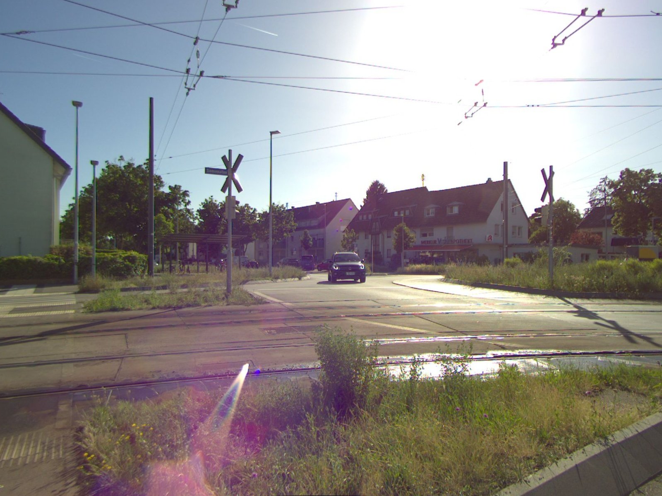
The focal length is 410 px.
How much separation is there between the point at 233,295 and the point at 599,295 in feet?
39.3

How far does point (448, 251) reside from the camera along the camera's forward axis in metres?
57.2

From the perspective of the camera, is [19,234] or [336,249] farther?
[336,249]

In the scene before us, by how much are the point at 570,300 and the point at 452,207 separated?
41032 millimetres

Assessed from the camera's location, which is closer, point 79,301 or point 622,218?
point 79,301

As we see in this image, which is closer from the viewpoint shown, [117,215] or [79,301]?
[79,301]

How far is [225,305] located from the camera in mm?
11117

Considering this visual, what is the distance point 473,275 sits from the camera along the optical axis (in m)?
17.9

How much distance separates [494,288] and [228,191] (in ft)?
33.5

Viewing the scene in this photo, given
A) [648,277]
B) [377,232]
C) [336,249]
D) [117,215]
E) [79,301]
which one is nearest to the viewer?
[79,301]

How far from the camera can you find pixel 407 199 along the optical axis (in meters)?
61.7

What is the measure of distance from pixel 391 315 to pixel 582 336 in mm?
3804

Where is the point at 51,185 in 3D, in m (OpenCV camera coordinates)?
(-16.93, -3.62, 24.25)

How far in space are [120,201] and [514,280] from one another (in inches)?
1558

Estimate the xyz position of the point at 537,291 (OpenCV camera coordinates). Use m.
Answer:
(7.40, 1.49, 14.80)

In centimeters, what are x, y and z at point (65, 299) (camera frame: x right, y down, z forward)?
(-805, 151, 1216)

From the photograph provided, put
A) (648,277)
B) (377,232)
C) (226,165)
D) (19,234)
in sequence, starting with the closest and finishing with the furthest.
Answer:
(226,165)
(648,277)
(19,234)
(377,232)

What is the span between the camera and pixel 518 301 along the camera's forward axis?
12.4 m

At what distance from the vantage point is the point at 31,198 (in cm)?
2358

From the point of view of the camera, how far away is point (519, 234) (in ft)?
173

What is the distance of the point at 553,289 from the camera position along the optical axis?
578 inches

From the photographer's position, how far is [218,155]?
44.4 feet

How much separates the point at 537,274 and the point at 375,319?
9601mm
